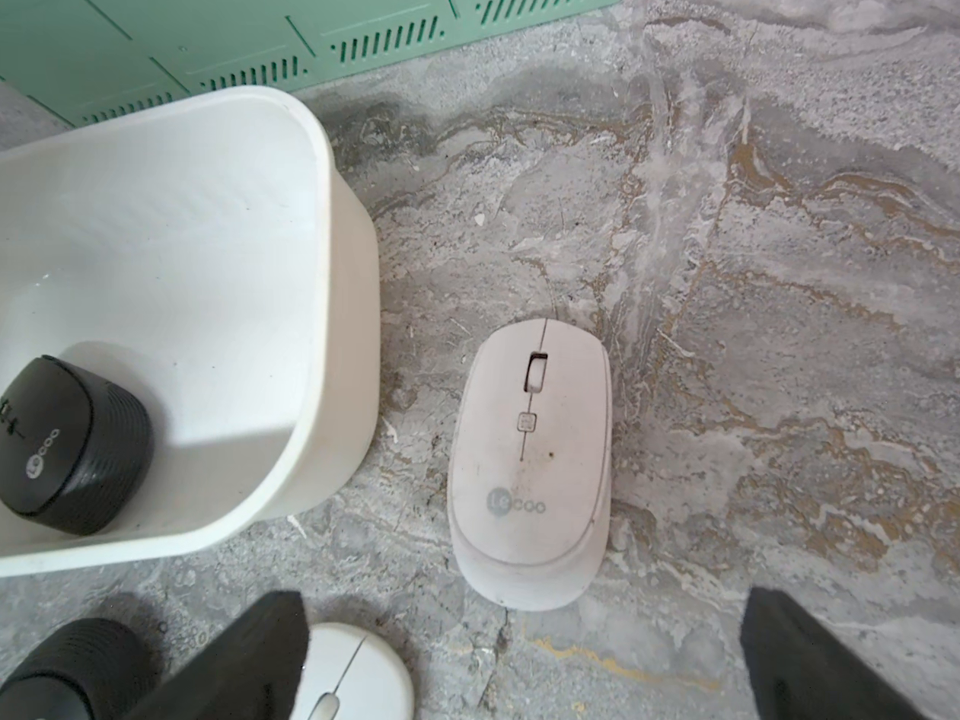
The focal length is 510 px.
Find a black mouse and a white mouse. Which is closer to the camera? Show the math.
Black mouse: at (82, 679), depth ≈ 19.5 cm
White mouse: at (529, 501), depth ≈ 17.4 cm
Compare the depths: 17.4 < 19.5
Closer to the camera: white mouse
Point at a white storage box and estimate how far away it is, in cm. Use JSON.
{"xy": [158, 247], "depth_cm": 28.2}
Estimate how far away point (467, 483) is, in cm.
18.3
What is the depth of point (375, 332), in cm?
22.5
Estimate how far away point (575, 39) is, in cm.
26.2
